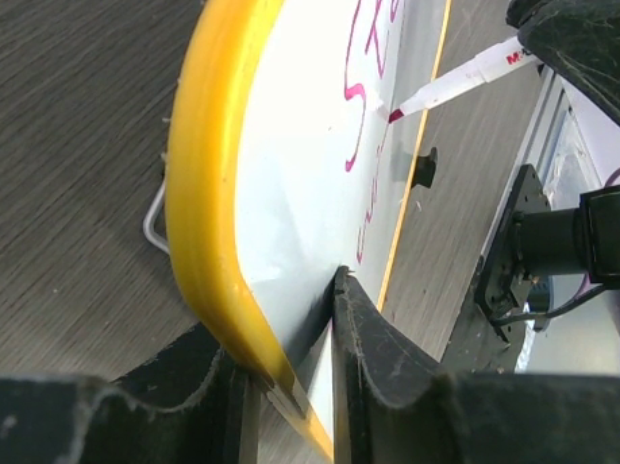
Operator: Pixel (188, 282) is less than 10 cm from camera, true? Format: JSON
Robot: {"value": true}
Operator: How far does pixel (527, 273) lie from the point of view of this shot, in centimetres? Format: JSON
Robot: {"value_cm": 51.5}
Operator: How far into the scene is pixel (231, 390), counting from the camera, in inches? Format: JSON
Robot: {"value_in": 3.5}
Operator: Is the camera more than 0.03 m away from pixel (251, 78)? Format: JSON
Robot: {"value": true}
